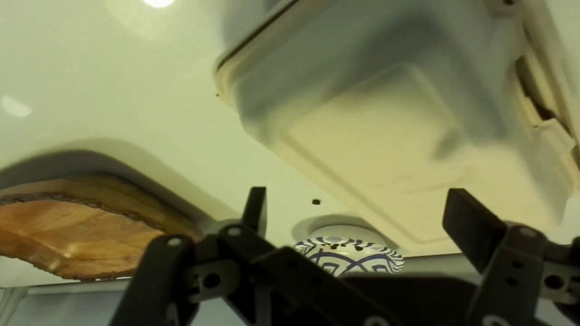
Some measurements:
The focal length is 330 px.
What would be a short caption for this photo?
Robot gripper above a white tabletop

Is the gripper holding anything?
No, its jaws are open and don't appear to be holding anything.

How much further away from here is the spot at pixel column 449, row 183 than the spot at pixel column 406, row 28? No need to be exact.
That's about 3 inches.

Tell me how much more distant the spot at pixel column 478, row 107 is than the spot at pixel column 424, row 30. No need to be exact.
Approximately 1 inch.

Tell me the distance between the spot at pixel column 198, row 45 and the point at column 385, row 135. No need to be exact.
Looks like 6 inches.

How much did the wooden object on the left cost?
The photo doesn't show a price, so I can't tell.

